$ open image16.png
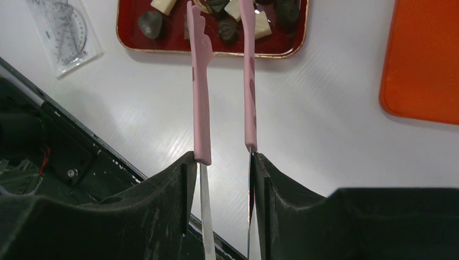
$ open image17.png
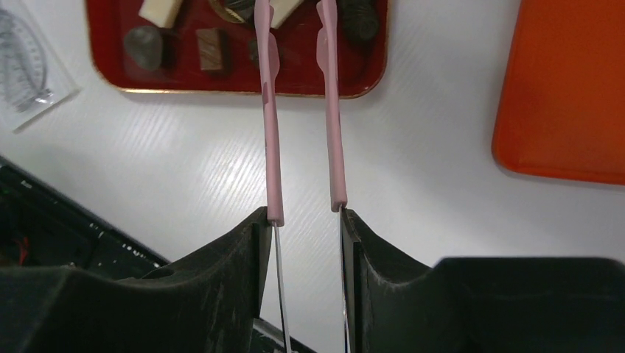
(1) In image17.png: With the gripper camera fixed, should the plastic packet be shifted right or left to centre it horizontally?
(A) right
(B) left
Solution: (A) right
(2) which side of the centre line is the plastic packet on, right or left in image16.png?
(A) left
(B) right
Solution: (A) left
